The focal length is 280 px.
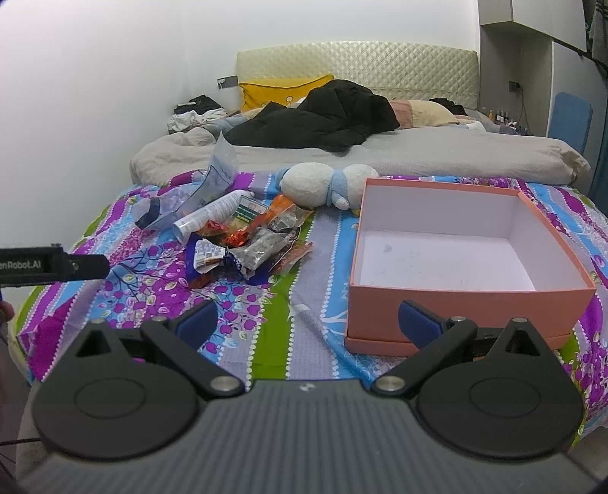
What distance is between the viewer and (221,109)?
6.220ft

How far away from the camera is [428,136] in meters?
0.914

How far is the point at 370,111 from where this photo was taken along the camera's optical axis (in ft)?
3.159

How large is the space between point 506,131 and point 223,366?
58.68 inches

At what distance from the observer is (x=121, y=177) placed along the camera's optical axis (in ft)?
4.326

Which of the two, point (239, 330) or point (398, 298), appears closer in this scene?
point (398, 298)

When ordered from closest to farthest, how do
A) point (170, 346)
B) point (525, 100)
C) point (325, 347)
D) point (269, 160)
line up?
1. point (170, 346)
2. point (325, 347)
3. point (269, 160)
4. point (525, 100)

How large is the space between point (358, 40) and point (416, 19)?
48.0cm

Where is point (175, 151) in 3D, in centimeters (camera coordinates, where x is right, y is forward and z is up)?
(-49.2, 92.7, 30.6)

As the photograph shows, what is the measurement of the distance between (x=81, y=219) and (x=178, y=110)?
1.081m

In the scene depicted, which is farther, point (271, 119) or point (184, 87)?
point (184, 87)

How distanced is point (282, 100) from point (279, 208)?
141.6 cm

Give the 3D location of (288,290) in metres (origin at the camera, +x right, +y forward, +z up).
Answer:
(-0.032, 0.439, -0.088)

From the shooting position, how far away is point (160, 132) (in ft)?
5.429

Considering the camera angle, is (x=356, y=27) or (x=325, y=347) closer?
(x=325, y=347)

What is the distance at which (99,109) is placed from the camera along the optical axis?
106.1 centimetres

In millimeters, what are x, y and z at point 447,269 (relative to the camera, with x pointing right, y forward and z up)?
(244, 456, -62)

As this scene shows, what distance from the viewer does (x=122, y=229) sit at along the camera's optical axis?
2.120ft

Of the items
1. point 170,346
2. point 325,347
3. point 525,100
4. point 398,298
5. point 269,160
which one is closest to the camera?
point 170,346

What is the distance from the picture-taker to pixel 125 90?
1231 millimetres

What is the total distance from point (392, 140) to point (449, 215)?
525 millimetres

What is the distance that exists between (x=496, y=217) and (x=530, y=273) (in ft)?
0.464

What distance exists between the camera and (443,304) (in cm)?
26.3
